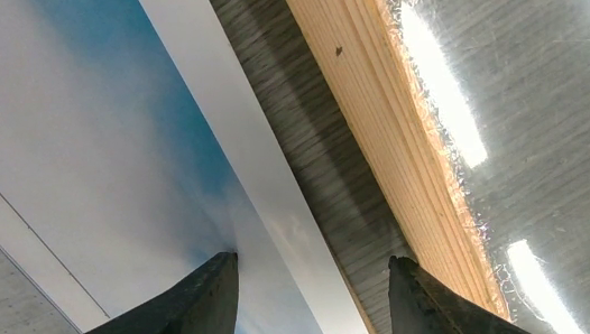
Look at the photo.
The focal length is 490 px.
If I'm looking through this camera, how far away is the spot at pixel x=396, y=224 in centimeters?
about 15 centimetres
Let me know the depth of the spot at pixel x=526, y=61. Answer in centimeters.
about 13 centimetres
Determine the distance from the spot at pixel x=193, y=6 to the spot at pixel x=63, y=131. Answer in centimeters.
about 5 centimetres
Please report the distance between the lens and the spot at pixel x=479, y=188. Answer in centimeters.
about 14 centimetres
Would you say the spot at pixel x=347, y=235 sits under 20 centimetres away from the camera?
yes
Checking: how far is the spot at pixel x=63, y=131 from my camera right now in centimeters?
about 13 centimetres
